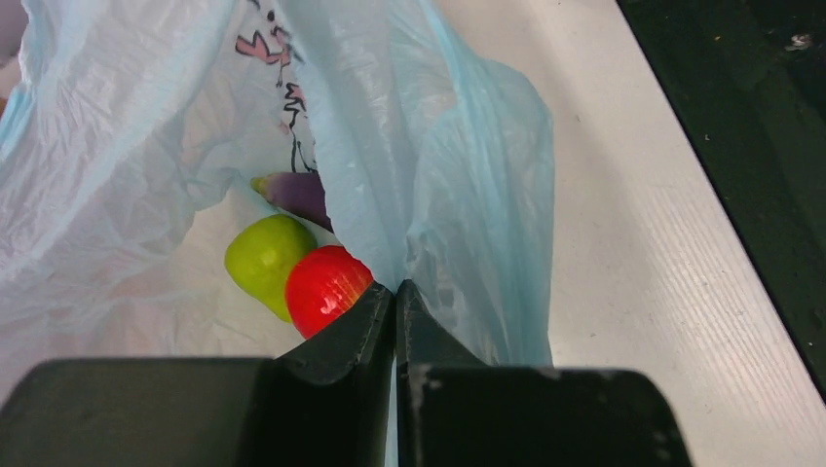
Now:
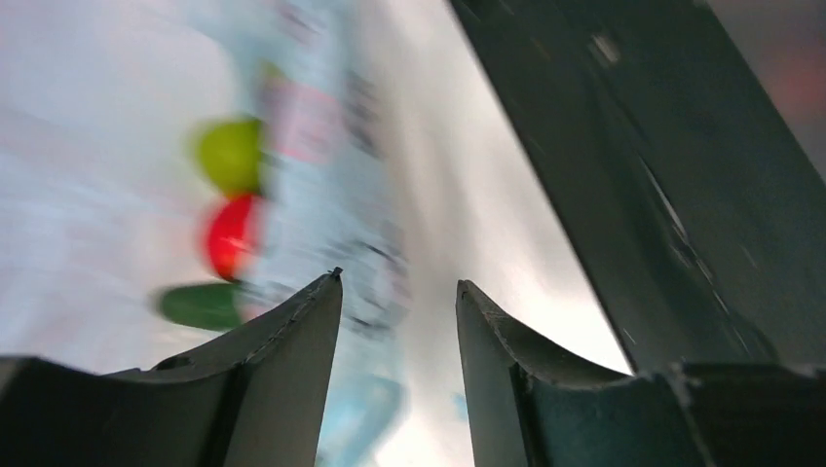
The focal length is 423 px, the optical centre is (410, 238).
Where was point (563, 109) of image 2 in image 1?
[742, 102]
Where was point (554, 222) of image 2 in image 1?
[726, 219]
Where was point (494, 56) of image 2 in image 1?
[661, 42]
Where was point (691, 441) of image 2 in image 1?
on the gripper
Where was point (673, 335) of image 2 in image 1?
out of view
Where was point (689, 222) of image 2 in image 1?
out of view
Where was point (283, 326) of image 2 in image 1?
on the gripper
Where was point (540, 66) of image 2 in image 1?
[716, 56]
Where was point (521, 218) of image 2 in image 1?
[686, 213]
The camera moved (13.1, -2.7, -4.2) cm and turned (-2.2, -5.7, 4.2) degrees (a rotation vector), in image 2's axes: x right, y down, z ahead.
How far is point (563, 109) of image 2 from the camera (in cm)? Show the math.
In image 1: (742, 102)
Lens distortion: small
With the camera's turn undone = (742, 102) rotated by (2.2, 5.7, -4.2) degrees = (809, 42)
Disparity in x = 809 - 563 = 246 px
Pixels from centre = 809 - 410 = 399 px
Depth = (focal length · move right - pixels from centre · move ahead) / disparity = (423 · 13.1 - 399 · (-4.2)) / 246 = (5541.3 - (-1675.8)) / 246 = 7217.1 / 246 = 29.3 cm
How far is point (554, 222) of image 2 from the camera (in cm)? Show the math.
In image 1: (726, 219)
Lens distortion: small
With the camera's turn undone = (726, 219) rotated by (2.2, 5.7, -4.2) degrees = (795, 174)
Disparity in x = 795 - 554 = 241 px
Pixels from centre = 795 - 410 = 385 px
Depth = (focal length · move right - pixels from centre · move ahead) / disparity = (423 · 13.1 - 385 · (-4.2)) / 241 = (5541.3 - (-1617)) / 241 = 7158.3 / 241 = 29.7 cm
